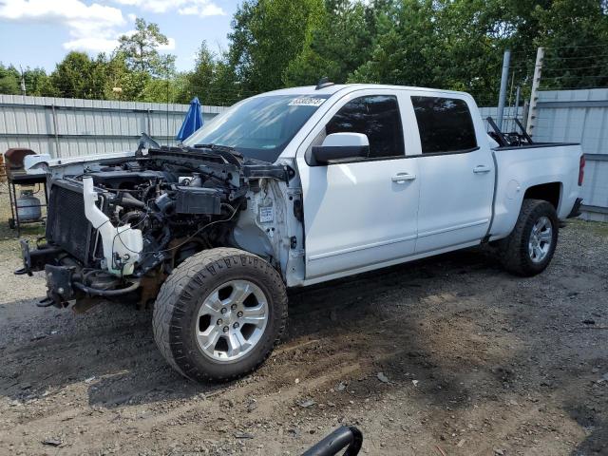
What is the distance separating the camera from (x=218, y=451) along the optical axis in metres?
2.83

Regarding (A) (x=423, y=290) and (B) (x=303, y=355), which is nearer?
(B) (x=303, y=355)

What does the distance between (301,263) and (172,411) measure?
1379 millimetres

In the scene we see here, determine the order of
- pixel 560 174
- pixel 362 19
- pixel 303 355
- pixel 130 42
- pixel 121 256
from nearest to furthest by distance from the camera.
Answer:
pixel 121 256 < pixel 303 355 < pixel 560 174 < pixel 362 19 < pixel 130 42

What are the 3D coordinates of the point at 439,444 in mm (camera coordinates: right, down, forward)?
(776, 1239, 2928)

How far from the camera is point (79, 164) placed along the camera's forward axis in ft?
14.2

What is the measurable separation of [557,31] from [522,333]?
1419 centimetres

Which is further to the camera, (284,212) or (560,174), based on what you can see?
(560,174)

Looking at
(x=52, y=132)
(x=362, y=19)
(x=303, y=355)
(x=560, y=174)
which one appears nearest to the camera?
(x=303, y=355)

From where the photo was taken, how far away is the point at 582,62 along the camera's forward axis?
15.1 meters

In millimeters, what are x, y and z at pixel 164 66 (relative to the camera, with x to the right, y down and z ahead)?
(-13265, -15438, 48656)

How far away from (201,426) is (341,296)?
8.02 feet

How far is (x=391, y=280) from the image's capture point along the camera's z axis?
5801 mm

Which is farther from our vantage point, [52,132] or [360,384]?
[52,132]

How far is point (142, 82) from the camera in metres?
35.9

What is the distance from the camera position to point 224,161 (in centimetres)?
375

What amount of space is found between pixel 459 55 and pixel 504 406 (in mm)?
17361

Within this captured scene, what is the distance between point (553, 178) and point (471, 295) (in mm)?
1844

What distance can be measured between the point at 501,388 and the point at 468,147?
252 cm

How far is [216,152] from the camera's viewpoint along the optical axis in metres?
3.90

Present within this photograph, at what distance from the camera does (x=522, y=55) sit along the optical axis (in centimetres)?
1812

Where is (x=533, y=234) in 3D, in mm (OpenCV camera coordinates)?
(2665, 72, 5930)

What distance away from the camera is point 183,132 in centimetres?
921
